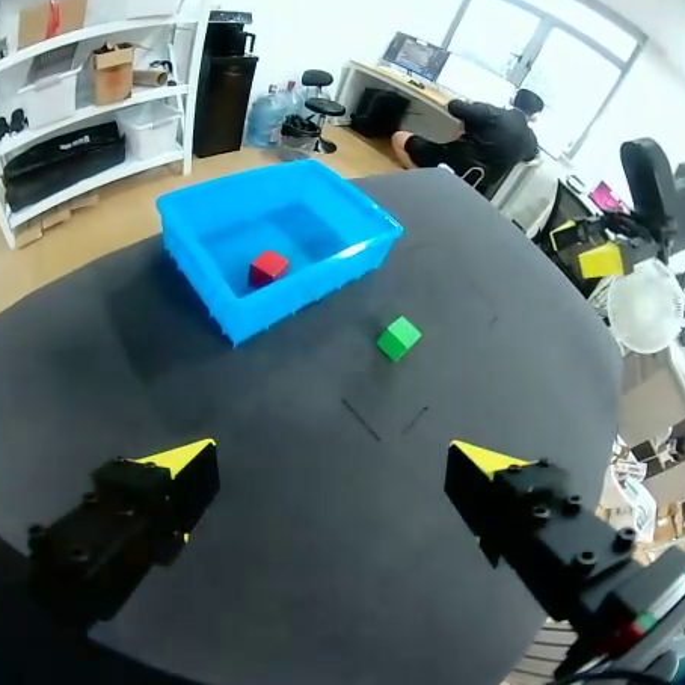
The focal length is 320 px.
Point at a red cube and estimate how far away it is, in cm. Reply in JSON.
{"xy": [272, 263], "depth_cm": 31.4}
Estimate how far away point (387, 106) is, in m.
2.318
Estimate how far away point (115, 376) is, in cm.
23.4
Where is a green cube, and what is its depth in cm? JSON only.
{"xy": [399, 338], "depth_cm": 31.2}
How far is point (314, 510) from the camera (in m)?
0.224
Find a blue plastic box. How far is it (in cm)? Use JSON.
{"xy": [297, 210], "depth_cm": 42.3}
